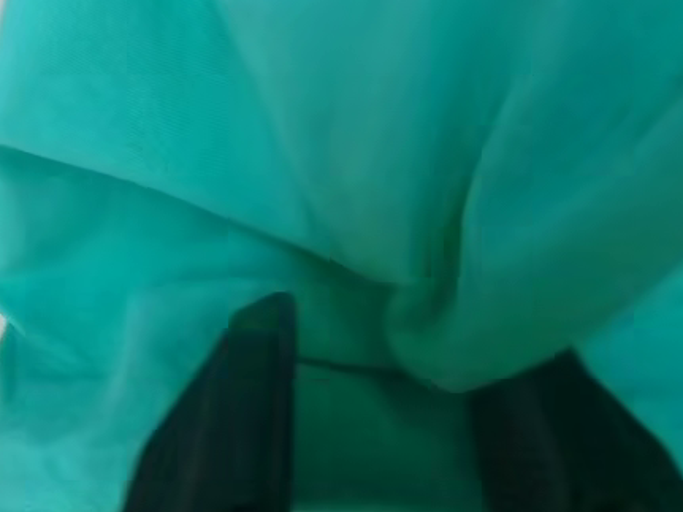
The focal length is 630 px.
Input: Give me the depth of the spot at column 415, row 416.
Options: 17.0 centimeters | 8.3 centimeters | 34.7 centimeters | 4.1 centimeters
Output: 8.3 centimeters
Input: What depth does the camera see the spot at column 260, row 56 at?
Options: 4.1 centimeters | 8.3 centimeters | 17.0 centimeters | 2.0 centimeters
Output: 8.3 centimeters
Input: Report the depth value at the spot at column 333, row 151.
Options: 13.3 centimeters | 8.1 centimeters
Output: 8.1 centimeters
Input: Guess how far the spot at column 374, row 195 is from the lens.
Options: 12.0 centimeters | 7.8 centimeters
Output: 7.8 centimeters
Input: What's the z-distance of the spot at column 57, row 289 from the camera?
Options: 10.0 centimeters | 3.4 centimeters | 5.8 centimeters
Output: 10.0 centimeters
